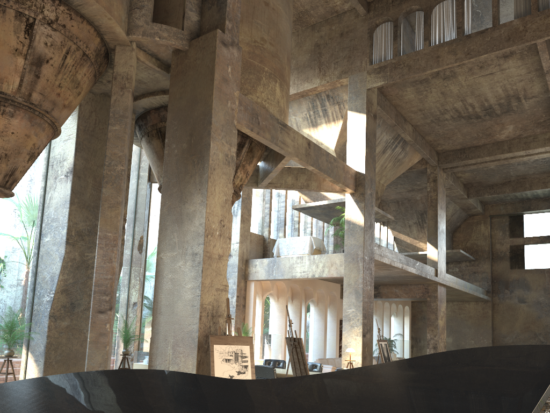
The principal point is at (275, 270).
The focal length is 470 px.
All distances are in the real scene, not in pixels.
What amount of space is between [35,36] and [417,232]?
72.9ft

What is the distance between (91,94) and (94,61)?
195cm

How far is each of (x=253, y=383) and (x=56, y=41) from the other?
802 centimetres

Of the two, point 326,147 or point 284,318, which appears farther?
point 284,318

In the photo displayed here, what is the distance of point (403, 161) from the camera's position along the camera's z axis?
19162 mm

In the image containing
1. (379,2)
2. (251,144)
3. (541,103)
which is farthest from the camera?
(541,103)

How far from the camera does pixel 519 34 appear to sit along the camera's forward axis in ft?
37.8

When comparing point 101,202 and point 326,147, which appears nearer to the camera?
point 101,202

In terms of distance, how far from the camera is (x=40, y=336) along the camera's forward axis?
30.4 feet

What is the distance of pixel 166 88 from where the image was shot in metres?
9.65

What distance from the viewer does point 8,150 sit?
7.29 metres

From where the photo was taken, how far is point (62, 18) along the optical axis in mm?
7078

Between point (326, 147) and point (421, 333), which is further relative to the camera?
point (421, 333)

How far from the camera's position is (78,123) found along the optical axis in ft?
31.1

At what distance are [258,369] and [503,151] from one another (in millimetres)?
13960

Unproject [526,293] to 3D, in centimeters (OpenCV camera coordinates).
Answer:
(1370, 128, 2569)

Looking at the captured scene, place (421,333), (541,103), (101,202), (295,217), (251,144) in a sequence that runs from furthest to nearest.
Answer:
(421,333) → (295,217) → (541,103) → (251,144) → (101,202)

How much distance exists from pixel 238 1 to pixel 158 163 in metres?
3.98

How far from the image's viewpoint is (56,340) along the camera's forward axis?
9259mm

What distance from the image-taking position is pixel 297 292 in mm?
18412

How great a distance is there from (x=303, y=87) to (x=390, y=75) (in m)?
3.01

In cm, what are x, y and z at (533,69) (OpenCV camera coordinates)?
(737, -574, 1347)

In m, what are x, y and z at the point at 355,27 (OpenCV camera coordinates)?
(2.44, -7.37, 14.35)
